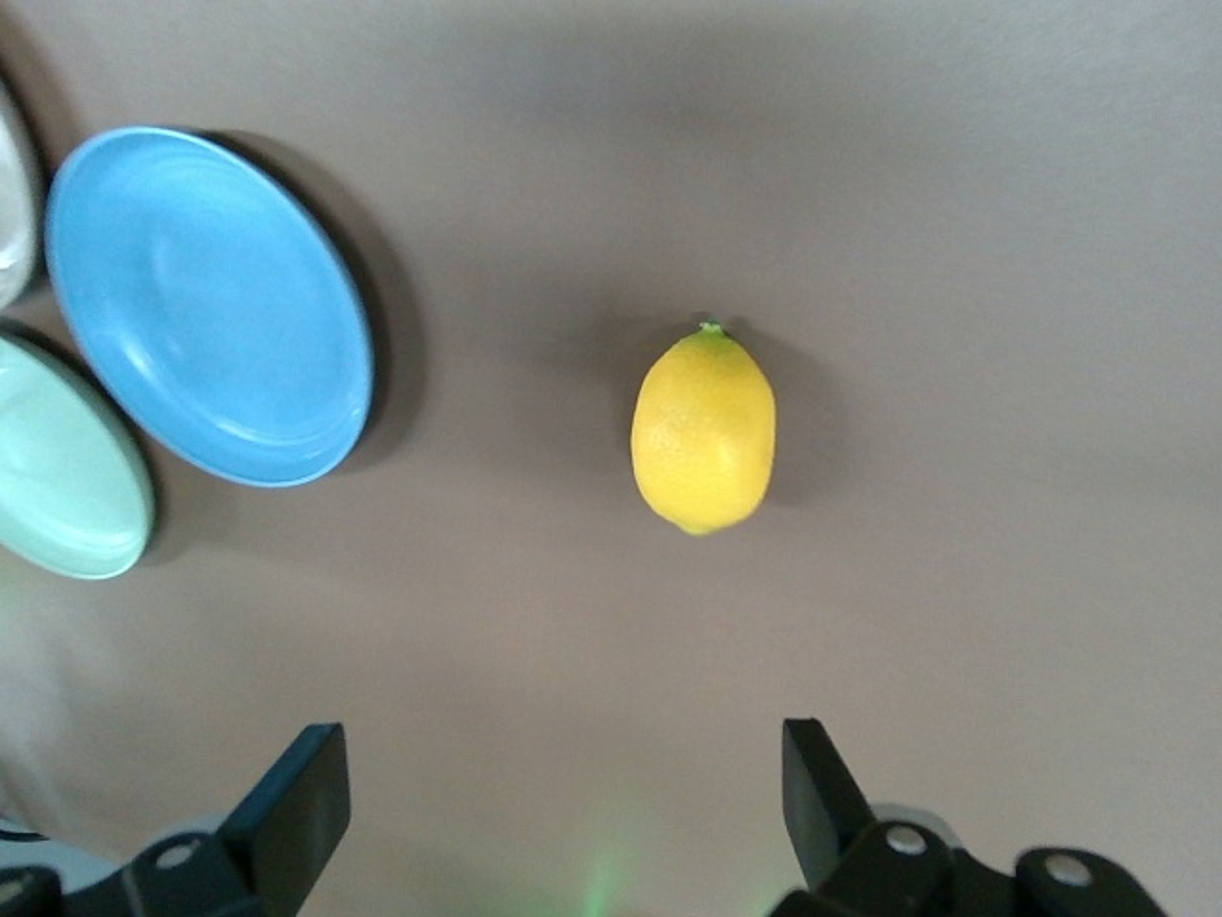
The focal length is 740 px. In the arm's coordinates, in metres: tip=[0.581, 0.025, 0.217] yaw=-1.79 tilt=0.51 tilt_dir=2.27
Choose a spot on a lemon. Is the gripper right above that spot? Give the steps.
Lemon: at (707, 405)
Where the gripper would land: (709, 424)
Error right in the image ≈ -0.002 m
Error up in the image ≈ 0.006 m
Image right, in the arm's axes = (cos(yaw), sin(yaw)) = (cos(-1.79), sin(-1.79)) = (-0.217, -0.976)
Image up, in the arm's axes = (-sin(yaw), cos(yaw)) = (0.976, -0.217)
Move = error right × image right + error up × image up = -0.002 × (-0.217, -0.976) + 0.006 × (0.976, -0.217) = (0.006, 0.001) m
Target = tip + move = (0.581, 0.025) + (0.006, 0.001) = (0.587, 0.026) m
Length of the move = √(0.006² + 0.001²) = 0.006 m
Lined up (within 0.02 m)? 0.006 < 0.02, so yes
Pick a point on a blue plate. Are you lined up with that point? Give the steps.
Blue plate: at (210, 300)
Where the gripper would land: (709, 424)
Error right in the image ≈ -0.292 m
Error up in the image ≈ 0.012 m
Image right, in the arm's axes = (cos(yaw), sin(yaw)) = (cos(-1.79), sin(-1.79)) = (-0.217, -0.976)
Image up, in the arm's axes = (-sin(yaw), cos(yaw)) = (0.976, -0.217)
Move = error right × image right + error up × image up = -0.292 × (-0.217, -0.976) + 0.012 × (0.976, -0.217) = (0.075, 0.282) m
Target = tip + move = (0.581, 0.025) + (0.075, 0.282) = (0.656, 0.307) m
Length of the move = √(0.075² + 0.282²) = 0.292 m
Lined up (within 0.02 m)? 0.292 ≥ 0.02, so no
